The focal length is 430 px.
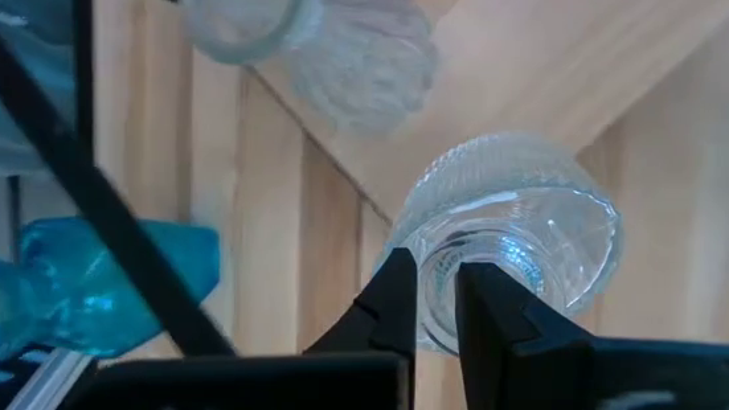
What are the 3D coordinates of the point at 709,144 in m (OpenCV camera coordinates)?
(0.167, -0.029, 0.195)

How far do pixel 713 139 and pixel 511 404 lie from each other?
205 mm

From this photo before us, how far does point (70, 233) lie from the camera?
24.0cm

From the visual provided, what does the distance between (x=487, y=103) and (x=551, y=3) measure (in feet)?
0.162

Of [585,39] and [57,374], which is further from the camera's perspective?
[57,374]

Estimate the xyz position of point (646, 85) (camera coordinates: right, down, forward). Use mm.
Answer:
(115, -49, 166)

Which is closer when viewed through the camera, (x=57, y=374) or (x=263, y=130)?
(x=263, y=130)

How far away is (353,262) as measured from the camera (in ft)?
0.893

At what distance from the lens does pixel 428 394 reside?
0.858ft

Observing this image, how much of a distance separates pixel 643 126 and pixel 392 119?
0.126 m

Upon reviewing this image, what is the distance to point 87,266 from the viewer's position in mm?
231

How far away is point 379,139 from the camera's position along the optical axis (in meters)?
0.211

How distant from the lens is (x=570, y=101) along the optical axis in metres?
0.177

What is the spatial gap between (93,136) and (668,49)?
38.3cm

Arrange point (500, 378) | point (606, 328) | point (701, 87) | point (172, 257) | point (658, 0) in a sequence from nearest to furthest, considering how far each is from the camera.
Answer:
point (500, 378)
point (658, 0)
point (701, 87)
point (606, 328)
point (172, 257)

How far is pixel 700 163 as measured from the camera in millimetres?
197

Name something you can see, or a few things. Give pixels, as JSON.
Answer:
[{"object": "round clear ribbed glass vase", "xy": [508, 241]}]

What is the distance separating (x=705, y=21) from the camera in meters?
0.156
